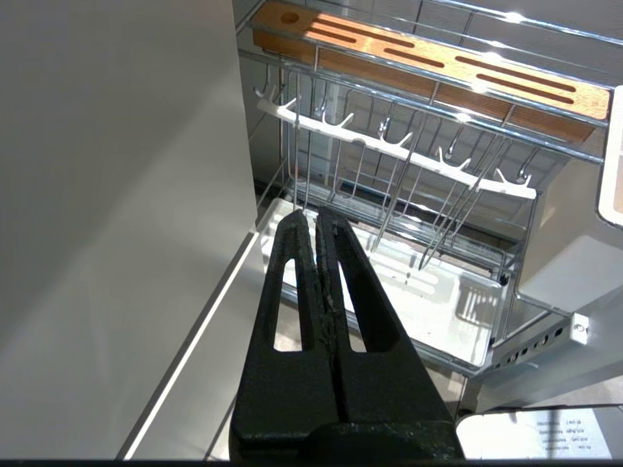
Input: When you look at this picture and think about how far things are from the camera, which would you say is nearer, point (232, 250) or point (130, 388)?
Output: point (130, 388)
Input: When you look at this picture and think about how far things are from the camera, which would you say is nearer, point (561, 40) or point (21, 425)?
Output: point (21, 425)
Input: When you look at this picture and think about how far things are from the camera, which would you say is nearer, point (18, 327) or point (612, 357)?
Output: point (18, 327)
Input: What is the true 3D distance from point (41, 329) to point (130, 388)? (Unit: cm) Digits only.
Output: 15.0
